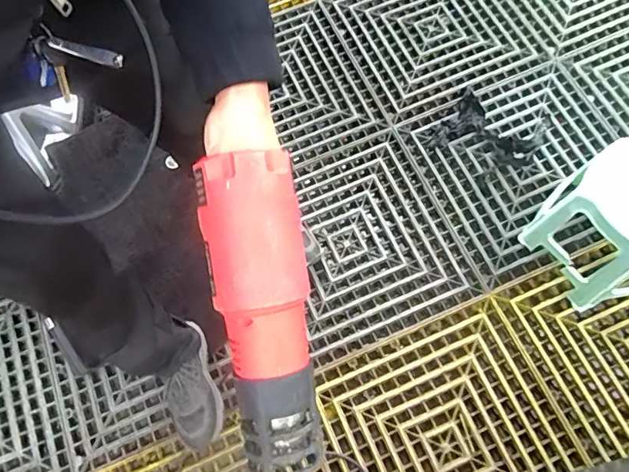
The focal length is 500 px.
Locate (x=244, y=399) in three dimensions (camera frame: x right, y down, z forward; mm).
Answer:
(-50, 117, 354)

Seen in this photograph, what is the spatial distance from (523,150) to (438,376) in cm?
59.8

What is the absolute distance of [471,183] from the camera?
4.155 feet

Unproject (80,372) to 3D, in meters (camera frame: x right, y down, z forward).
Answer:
(-0.529, 0.309, 1.123)

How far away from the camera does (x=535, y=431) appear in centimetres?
100.7

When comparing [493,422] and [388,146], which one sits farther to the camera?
[388,146]

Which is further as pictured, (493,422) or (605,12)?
(605,12)

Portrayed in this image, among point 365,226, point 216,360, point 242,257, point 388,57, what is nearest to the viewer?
point 242,257

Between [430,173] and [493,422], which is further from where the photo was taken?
[430,173]

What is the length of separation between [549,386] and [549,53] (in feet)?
2.852

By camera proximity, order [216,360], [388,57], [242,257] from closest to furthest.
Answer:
[242,257] < [216,360] < [388,57]

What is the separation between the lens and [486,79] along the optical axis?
1352 millimetres

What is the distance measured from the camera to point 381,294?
118.1 cm

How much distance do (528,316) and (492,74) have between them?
0.661 m

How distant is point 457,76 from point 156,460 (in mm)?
1211

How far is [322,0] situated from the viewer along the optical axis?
4.834 ft

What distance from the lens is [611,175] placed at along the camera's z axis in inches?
37.35

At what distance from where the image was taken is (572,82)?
1296 mm

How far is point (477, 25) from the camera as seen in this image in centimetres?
139.2

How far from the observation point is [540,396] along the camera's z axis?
1.041 metres

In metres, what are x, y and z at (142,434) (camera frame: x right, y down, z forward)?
(-0.372, 0.428, 1.071)

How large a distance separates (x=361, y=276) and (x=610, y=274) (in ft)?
1.715

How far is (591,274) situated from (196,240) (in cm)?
88.9
